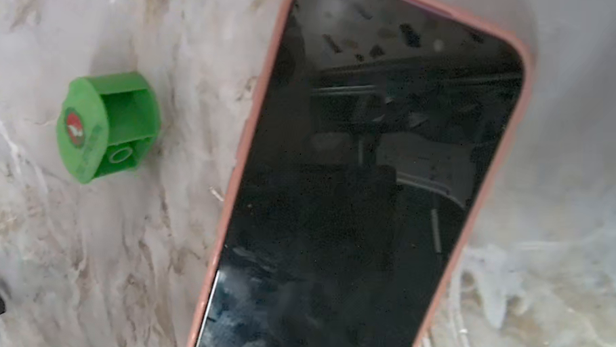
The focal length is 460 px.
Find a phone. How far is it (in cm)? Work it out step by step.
Position in the image: (352, 225)
Endpoints: (227, 193), (448, 281)
Size in the image = sqrt((448 - 227)^2 + (281 - 193)^2) = 238 px
Actual size: about 7.1 cm
Depth = focal length * actual size / size in the image = 460 * 7.1 / 238 = 13.7 cm
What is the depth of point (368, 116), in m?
0.124
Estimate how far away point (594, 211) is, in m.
0.133
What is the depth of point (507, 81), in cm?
12.0
